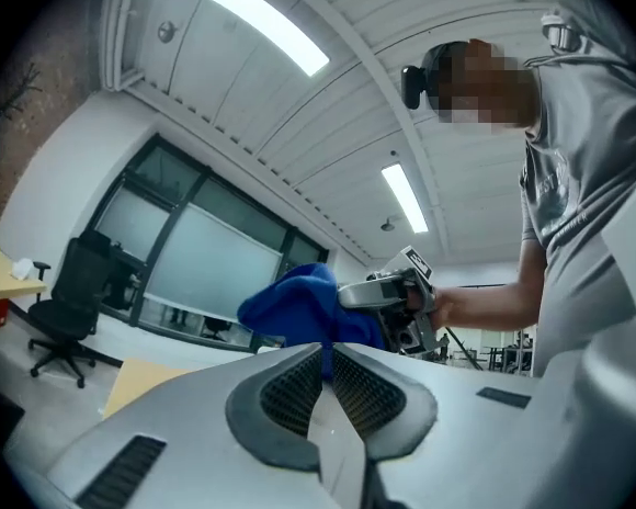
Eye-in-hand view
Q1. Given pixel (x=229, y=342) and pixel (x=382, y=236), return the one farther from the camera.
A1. Pixel (x=382, y=236)

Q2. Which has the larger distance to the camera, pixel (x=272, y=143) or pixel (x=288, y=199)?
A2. Pixel (x=288, y=199)

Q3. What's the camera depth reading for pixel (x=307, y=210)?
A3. 2.83 m

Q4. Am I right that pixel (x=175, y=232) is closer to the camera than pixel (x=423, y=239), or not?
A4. Yes

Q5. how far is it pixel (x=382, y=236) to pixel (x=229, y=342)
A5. 3.27 m

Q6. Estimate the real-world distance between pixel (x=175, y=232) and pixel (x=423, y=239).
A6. 3.99 m

